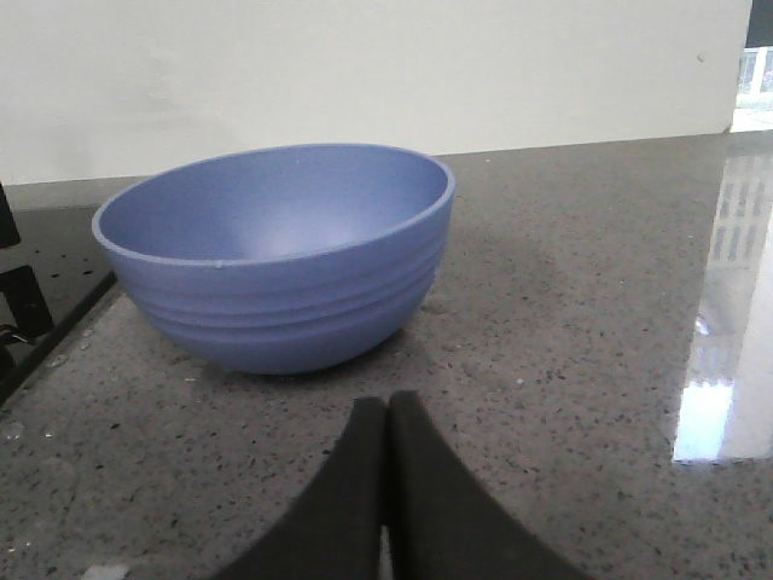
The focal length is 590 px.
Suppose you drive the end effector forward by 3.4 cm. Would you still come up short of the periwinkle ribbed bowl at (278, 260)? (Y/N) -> Y
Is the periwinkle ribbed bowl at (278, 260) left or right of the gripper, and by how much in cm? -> 3.5 cm to the left
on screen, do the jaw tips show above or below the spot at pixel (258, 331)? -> below
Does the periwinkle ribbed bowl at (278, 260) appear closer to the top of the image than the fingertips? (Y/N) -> Y
